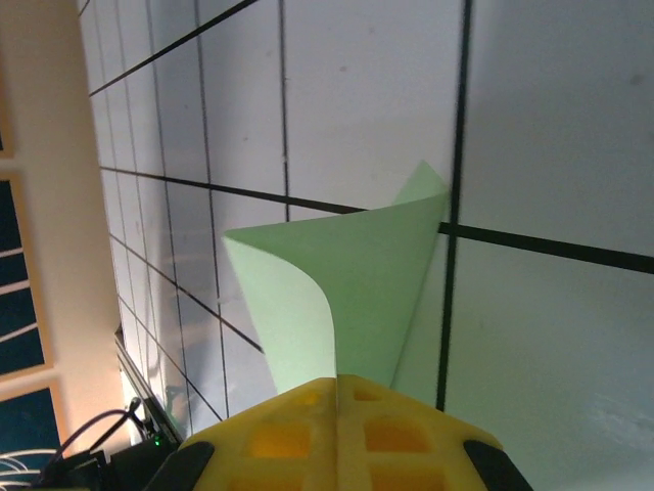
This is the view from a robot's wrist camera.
Input: Give the depth of the sheet at (378, 277) relative to the camera.
Output: Maybe 130 mm.
Input: depth check: the surface at (546, 412) vs the surface at (233, 363), which is farther
Output: The surface at (233, 363) is farther.
Input: From the camera, how far is the surface at (550, 274)?
Output: Around 110 mm.
Input: Based on this photo, what's the distance between the surface at (80, 133) and the sheet at (378, 277)?
Output: Roughly 671 mm in a straight line.
Input: Camera distance of the surface at (80, 133)?
Output: That's 629 mm.
Input: Q: distance between the surface at (523, 223) and the surface at (233, 363)?
Output: About 246 mm, straight-line.
Input: Depth to the surface at (526, 351), please.
Output: 119 mm, roughly.
Input: depth from camera for the surface at (523, 223)
Output: Maybe 114 mm.
